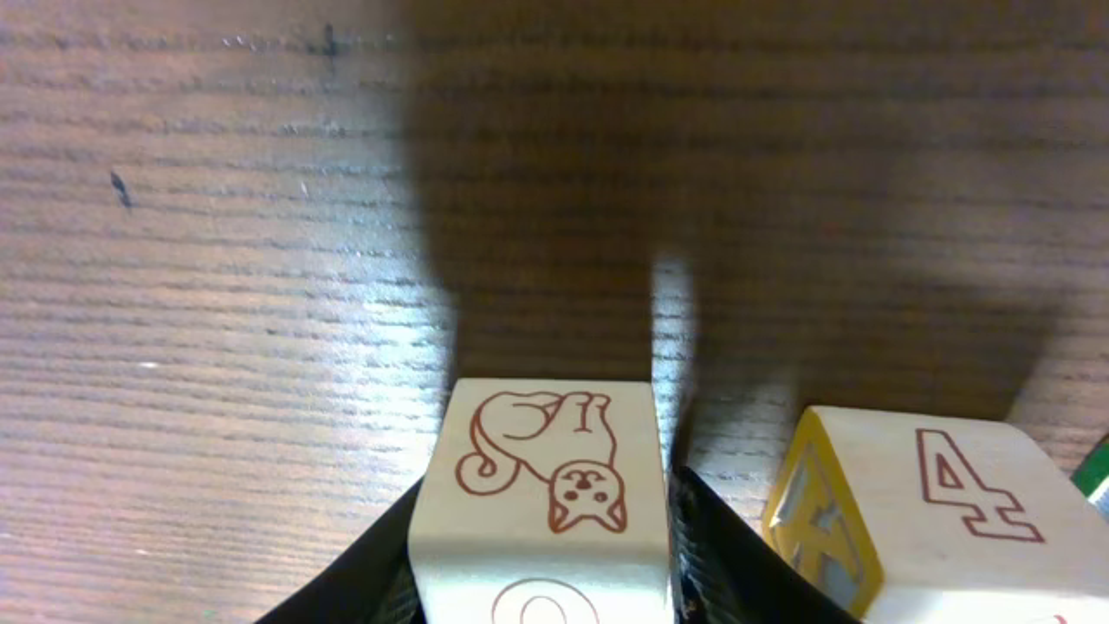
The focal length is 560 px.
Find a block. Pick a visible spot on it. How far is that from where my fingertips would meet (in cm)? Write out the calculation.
Where the fingertips would meet: at (548, 516), depth ≈ 9.5 cm
Block: at (541, 526), depth ≈ 6.5 cm
Forward = object depth - fingertip depth = 6.5 - 9.5 = -3.0 cm
Right of the fingertips ≈ -0.1 cm
Down from the fingertips ≈ -1.0 cm
Total distance = sqrt(forward^2 + right^2 + down^2) = sqrt((-3.0)^2 + (-0.1)^2 + (-1.0)^2) = 3.2 cm
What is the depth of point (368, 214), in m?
0.075
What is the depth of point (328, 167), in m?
0.072
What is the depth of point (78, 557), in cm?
12.6
